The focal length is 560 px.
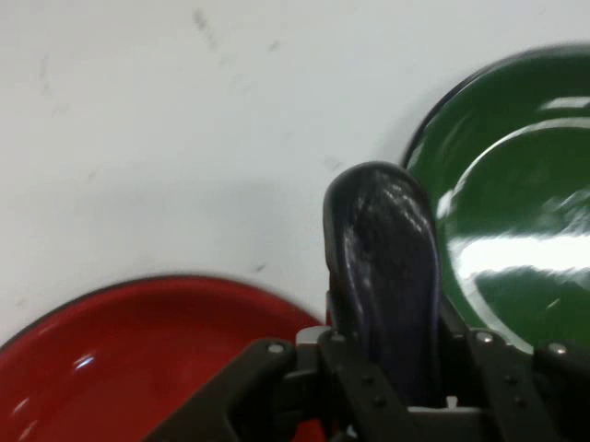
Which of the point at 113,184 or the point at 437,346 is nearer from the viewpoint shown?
the point at 437,346

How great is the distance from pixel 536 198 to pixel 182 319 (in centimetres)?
20.3

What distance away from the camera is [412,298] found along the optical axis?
15.3 cm

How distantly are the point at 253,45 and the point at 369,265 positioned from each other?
0.837 feet

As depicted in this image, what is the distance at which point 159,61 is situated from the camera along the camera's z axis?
0.37 meters

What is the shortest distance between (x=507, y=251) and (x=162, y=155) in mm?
207

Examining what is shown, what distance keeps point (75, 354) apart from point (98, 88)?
174 millimetres

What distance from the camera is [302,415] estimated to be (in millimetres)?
136

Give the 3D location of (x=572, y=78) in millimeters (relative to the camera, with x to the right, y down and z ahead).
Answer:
(160, -82, 326)

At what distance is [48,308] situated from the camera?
308 millimetres

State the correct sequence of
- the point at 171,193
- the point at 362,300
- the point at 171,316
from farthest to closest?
the point at 171,193 > the point at 171,316 > the point at 362,300

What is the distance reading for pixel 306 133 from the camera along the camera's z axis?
0.34m

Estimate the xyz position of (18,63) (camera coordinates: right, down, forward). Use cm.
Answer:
(-18.5, -10.6, 37.7)

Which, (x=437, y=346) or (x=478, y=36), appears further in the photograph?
(x=478, y=36)

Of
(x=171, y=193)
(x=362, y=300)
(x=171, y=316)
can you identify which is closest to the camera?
(x=362, y=300)

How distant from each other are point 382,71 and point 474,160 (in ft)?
0.27

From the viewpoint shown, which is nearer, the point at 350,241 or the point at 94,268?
the point at 350,241

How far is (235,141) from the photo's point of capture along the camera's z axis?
342 mm

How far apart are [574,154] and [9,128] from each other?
1.122 ft

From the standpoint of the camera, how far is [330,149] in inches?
13.23

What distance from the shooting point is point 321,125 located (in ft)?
1.12

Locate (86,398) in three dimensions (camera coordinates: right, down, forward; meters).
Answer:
(-0.105, 0.090, 0.282)

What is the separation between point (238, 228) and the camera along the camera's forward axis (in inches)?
12.61
